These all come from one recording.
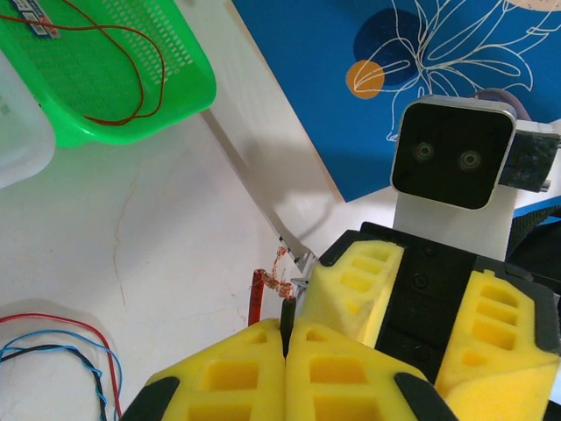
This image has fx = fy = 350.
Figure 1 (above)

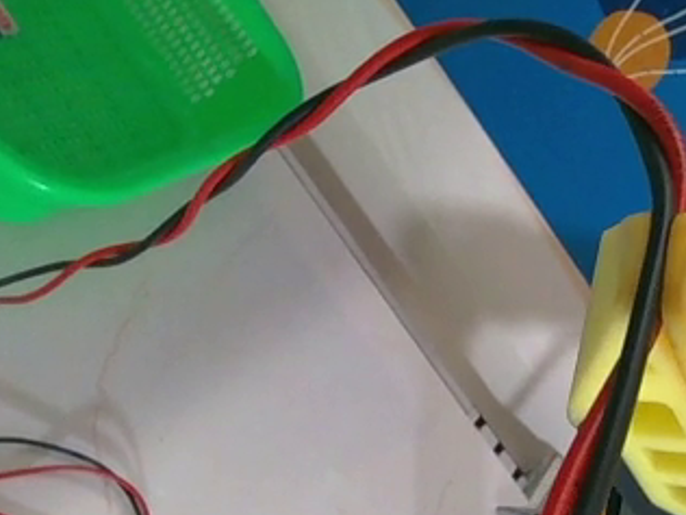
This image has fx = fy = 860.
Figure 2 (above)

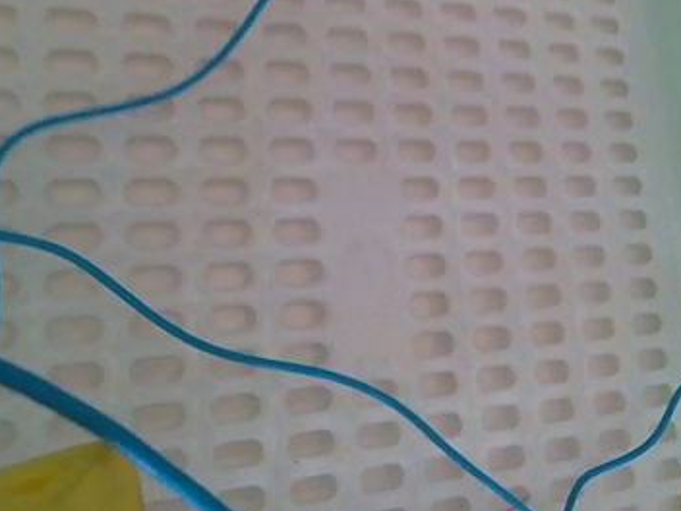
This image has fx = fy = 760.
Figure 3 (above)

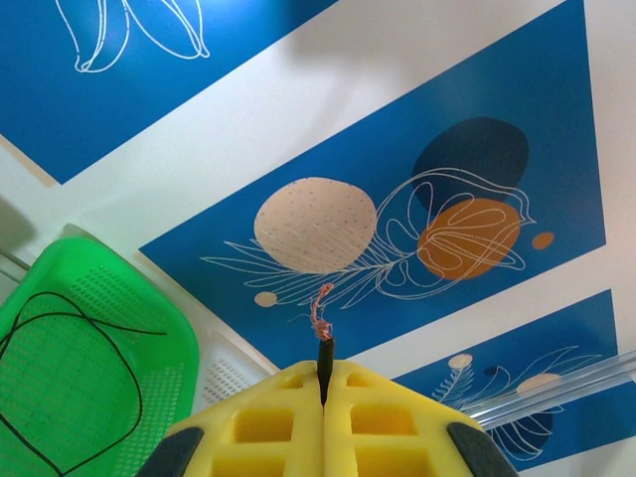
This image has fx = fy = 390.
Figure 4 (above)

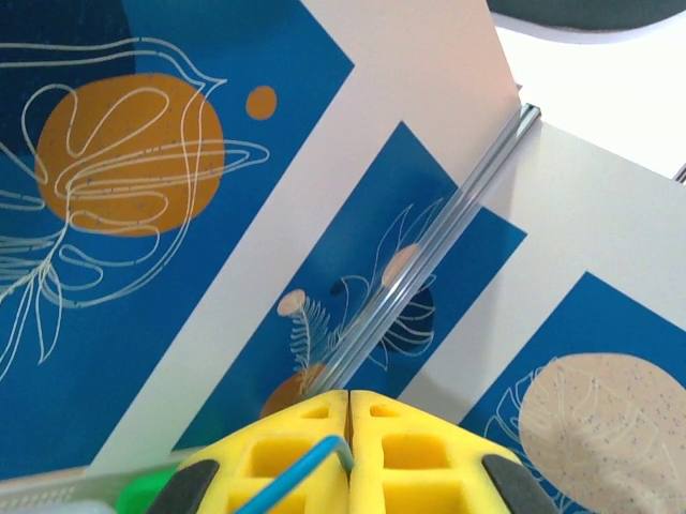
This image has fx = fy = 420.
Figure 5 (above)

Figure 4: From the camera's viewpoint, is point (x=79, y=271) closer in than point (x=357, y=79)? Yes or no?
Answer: no
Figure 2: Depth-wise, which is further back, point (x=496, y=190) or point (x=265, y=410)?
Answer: point (x=496, y=190)
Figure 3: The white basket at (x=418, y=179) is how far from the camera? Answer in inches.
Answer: roughly 7.3 inches
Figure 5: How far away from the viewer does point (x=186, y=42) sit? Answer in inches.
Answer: roughly 13.6 inches
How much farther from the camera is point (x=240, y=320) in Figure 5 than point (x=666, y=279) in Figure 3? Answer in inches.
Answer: 15.2 inches
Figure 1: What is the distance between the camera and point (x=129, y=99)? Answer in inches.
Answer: roughly 18.7 inches
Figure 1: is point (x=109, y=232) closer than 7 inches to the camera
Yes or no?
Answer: no
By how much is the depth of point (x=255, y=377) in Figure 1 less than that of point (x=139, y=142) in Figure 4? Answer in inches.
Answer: 15.0 inches
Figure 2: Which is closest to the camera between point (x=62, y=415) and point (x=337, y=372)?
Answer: point (x=62, y=415)
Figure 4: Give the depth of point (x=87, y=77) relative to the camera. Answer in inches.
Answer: roughly 15.9 inches
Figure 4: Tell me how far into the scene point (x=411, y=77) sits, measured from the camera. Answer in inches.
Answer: roughly 17.4 inches
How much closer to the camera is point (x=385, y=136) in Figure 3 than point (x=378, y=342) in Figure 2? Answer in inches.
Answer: 20.3 inches
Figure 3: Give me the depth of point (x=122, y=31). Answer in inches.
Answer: roughly 6.6 inches
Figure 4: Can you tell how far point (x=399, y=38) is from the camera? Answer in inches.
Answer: roughly 16.3 inches
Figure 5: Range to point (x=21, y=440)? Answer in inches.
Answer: roughly 18.2 inches
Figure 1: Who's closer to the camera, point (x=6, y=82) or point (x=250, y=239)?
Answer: point (x=6, y=82)
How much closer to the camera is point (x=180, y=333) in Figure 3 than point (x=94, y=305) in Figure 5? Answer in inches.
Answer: 10.4 inches
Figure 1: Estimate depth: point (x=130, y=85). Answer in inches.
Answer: roughly 19.0 inches
